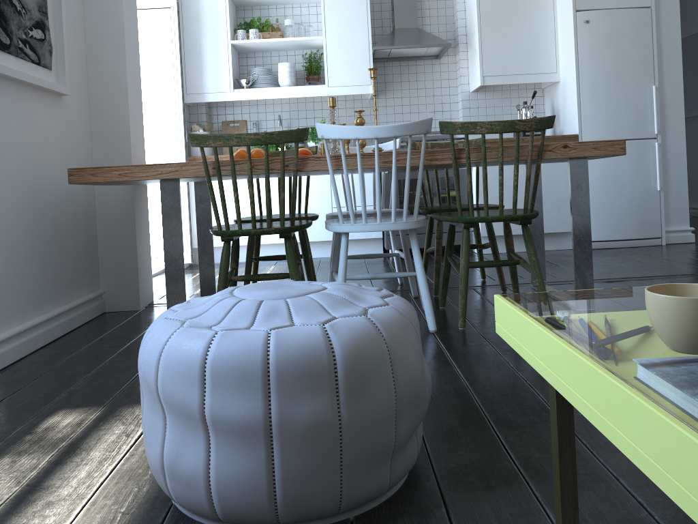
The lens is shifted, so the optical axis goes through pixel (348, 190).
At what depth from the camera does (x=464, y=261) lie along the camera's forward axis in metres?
2.41

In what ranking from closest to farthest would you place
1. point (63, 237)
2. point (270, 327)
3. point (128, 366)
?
point (270, 327) → point (128, 366) → point (63, 237)

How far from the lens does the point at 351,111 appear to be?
5.36 meters

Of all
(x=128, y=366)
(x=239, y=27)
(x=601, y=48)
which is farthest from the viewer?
(x=239, y=27)

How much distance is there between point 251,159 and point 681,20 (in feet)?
21.5

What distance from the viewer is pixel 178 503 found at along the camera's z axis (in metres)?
1.10

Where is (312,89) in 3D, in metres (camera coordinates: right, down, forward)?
(-0.30, -0.83, 4.98)

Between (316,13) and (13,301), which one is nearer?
(13,301)

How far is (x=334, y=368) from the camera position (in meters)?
1.03

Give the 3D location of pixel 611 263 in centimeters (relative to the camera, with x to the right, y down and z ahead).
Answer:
(168, 47, 385)

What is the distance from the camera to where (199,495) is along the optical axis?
1.04 m

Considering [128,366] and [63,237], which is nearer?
[128,366]

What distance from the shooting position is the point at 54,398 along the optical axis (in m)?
1.81

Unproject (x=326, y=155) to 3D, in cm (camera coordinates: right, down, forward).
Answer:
(-9, -13, 234)

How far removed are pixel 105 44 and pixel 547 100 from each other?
3626 millimetres

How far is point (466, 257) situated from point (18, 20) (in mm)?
2048

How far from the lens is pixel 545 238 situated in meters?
4.63

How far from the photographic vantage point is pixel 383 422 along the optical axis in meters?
1.07

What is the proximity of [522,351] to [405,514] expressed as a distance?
0.44 meters

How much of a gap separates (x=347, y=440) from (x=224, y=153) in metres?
4.49

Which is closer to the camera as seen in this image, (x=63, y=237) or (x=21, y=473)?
(x=21, y=473)

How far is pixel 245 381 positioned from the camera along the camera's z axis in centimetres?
101

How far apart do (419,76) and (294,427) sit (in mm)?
4645
